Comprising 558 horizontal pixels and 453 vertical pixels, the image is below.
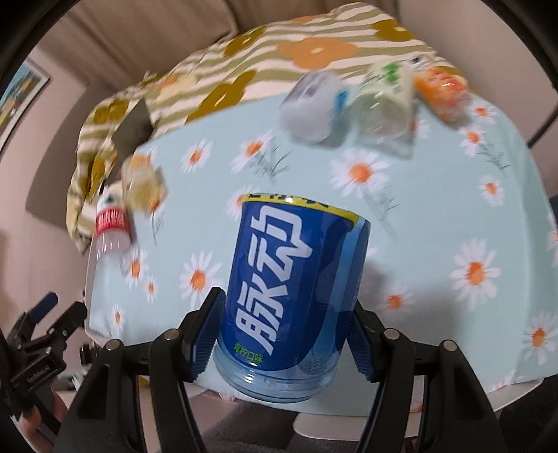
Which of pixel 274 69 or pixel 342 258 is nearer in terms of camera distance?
pixel 342 258

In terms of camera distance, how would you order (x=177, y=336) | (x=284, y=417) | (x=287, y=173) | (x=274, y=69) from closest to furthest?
(x=177, y=336) < (x=284, y=417) < (x=287, y=173) < (x=274, y=69)

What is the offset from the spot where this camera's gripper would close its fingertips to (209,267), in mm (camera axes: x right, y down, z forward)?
(-79, -3, 98)

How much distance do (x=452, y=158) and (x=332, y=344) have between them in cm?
23.6

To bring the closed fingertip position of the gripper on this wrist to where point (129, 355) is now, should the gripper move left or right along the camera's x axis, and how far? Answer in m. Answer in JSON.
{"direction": "left", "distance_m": 0.061}

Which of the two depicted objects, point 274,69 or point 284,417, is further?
point 274,69

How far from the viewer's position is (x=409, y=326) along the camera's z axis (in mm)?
148

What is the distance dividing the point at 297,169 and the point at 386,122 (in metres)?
0.109

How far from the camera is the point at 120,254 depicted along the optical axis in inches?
10.62

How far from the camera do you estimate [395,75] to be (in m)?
0.151

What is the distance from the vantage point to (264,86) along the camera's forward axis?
0.523 meters

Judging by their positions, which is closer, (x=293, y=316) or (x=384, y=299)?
(x=293, y=316)

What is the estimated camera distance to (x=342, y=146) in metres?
0.215

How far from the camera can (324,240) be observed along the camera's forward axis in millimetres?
77

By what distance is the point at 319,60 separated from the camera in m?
0.536

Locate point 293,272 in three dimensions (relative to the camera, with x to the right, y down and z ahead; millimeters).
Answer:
(5, 13, 76)

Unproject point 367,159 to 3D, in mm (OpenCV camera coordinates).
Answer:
(93, -83, 202)

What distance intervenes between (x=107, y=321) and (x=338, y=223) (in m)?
0.411

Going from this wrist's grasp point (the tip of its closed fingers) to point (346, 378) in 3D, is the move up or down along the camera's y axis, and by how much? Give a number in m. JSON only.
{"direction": "down", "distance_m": 0.087}

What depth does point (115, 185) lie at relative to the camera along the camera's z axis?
697mm

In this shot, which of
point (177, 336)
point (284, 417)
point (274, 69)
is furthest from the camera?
point (274, 69)

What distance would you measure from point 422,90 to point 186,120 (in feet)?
2.500

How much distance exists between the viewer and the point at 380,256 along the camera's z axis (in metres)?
0.174

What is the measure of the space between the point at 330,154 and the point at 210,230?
0.528 feet

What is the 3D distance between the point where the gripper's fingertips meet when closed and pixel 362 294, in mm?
83

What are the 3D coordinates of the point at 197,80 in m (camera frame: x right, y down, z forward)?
(-0.385, -0.734, 0.749)

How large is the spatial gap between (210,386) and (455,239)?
29.3cm
